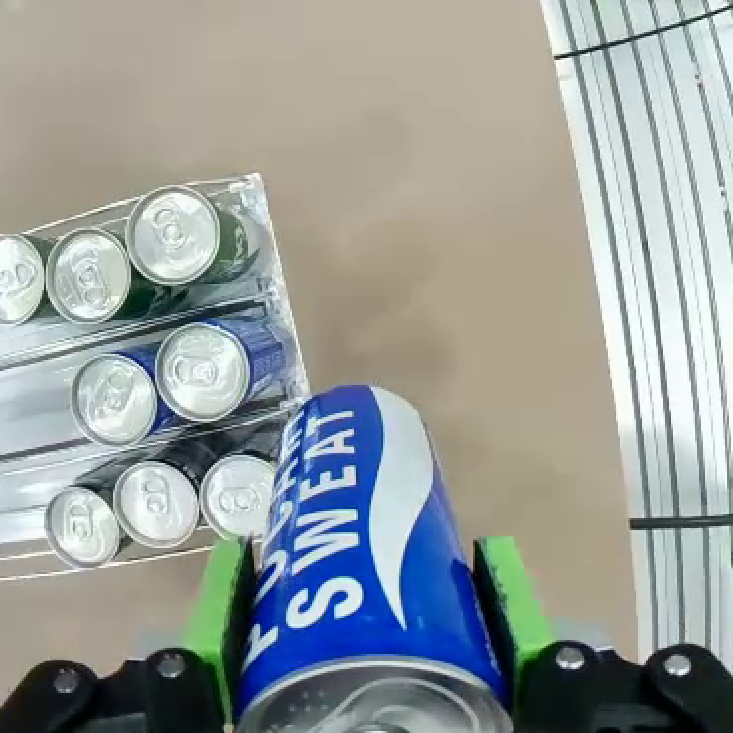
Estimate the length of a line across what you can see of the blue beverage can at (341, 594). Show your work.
Physical size: about 4.1 cm
Endpoints: (257, 594), (473, 594)
Apparent size = 473 - 257 = 216 px
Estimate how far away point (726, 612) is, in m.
0.63
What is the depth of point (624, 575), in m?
0.50
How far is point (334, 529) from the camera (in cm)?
13.7
